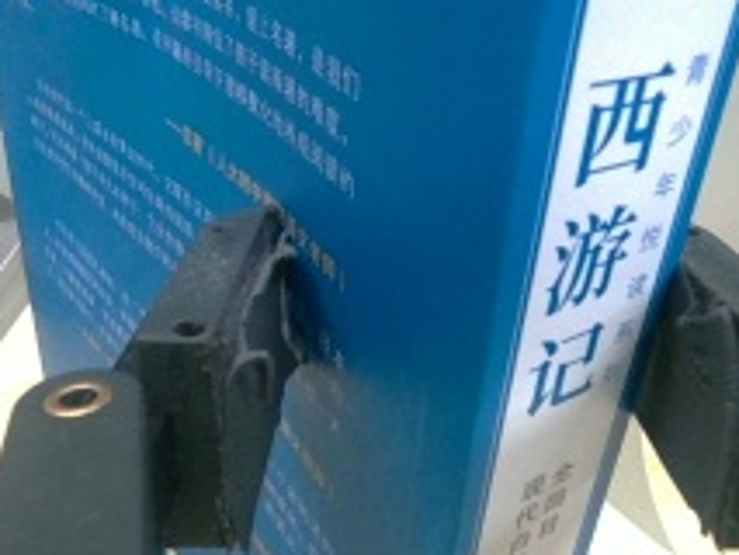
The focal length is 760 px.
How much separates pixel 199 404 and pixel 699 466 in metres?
0.052

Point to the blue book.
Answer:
(397, 123)

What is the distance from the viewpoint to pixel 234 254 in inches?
3.30

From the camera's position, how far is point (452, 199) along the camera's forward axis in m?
0.068

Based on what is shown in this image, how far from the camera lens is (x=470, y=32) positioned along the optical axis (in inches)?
2.40

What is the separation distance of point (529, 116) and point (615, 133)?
0.010 m

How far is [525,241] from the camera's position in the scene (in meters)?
0.066

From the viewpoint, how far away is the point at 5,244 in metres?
1.511

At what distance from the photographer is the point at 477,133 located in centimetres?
6.4

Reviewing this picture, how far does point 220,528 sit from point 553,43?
0.055 m

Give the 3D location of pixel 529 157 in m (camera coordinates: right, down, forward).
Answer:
(0.013, -0.010, 0.062)

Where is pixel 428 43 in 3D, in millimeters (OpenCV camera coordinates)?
(5, -21, 65)

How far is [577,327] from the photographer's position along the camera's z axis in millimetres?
76

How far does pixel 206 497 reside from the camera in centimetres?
7.4
